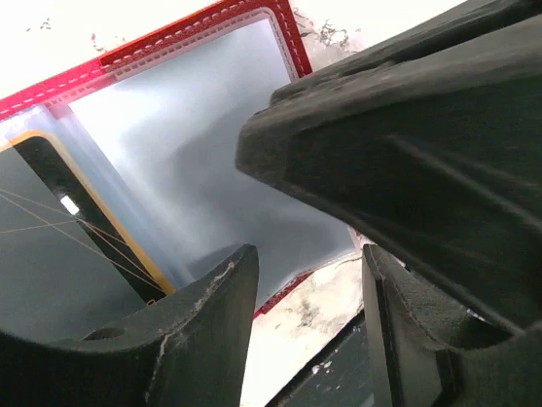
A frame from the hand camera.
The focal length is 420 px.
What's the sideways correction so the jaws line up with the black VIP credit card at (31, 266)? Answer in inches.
2.8 to the left
